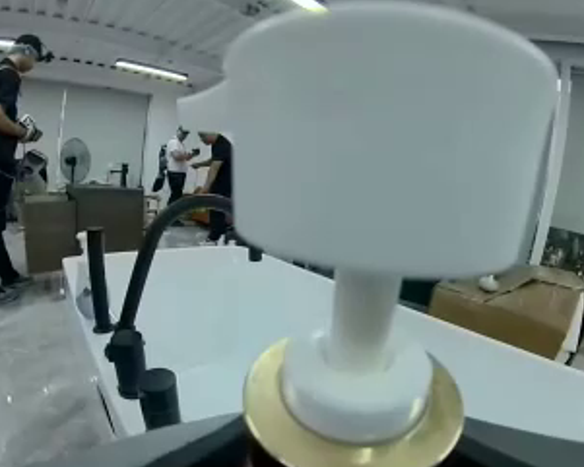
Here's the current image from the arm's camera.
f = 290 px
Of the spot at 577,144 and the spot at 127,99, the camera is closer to the spot at 577,144.
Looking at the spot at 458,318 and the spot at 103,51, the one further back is the spot at 103,51.
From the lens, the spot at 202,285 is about 1.21 m away.
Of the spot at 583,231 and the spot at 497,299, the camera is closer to the spot at 497,299.
